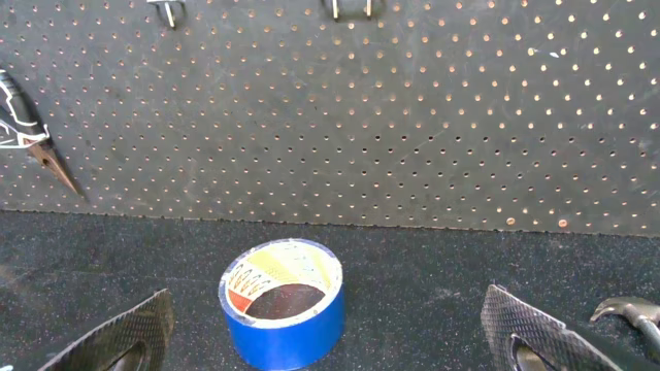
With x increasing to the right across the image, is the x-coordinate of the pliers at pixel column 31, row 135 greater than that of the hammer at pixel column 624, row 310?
no
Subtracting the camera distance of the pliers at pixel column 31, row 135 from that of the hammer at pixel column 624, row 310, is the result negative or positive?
negative
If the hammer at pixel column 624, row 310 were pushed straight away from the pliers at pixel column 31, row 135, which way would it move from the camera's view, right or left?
right
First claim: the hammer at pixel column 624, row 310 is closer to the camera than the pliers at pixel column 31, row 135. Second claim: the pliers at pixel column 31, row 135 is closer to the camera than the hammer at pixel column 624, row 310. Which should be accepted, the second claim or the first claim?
the first claim
